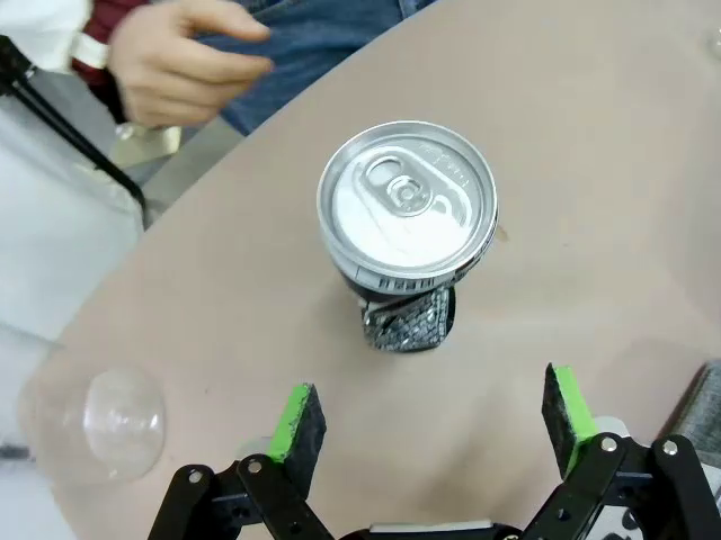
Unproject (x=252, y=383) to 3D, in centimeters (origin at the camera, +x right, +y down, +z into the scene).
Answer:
(-6.5, 6.5, 23.6)

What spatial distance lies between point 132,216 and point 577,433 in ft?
4.942

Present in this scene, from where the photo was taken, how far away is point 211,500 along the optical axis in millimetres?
87

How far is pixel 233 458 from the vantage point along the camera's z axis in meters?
0.223

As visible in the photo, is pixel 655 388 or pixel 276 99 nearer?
pixel 655 388

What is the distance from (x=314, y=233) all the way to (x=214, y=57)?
13.0 cm

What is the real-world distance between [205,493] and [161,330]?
19.9 centimetres

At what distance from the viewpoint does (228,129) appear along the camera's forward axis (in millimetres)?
1439

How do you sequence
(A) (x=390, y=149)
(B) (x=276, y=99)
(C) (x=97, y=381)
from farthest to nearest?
(B) (x=276, y=99) → (C) (x=97, y=381) → (A) (x=390, y=149)

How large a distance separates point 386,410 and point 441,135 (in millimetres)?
154

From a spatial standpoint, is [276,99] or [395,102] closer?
[395,102]

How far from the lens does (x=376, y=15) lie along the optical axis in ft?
1.309

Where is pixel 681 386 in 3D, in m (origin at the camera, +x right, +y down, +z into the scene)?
(0.202, 0.070, 0.194)

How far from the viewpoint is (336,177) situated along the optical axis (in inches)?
4.92

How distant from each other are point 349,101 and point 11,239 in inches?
38.69

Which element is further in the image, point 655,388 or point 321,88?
point 321,88

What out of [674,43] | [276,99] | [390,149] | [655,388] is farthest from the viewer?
[276,99]

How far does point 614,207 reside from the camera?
0.238 metres

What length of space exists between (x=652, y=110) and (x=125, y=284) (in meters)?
0.445

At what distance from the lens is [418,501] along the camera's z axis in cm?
20.1

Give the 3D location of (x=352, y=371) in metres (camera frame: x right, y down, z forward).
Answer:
(-0.005, 0.055, 0.230)

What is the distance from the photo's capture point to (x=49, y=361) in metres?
0.265

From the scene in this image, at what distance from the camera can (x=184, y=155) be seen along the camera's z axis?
143.7 centimetres
